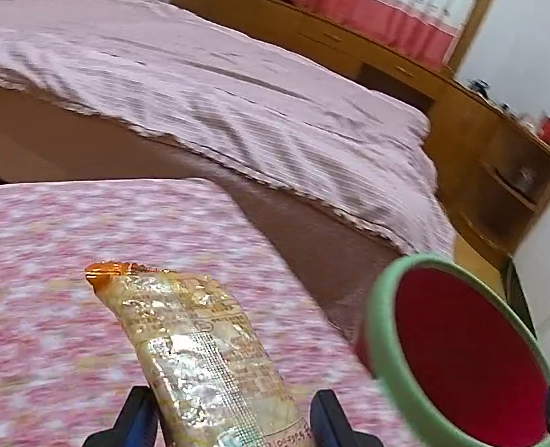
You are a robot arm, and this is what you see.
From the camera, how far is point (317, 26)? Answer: 284.5 cm or so.
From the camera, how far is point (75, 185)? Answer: 35.1 cm or so.
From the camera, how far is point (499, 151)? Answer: 234.4 cm or so.
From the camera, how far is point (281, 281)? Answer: 34.1 cm or so.
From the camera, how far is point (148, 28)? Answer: 157.7 cm or so.
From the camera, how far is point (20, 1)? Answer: 129.5 cm or so.
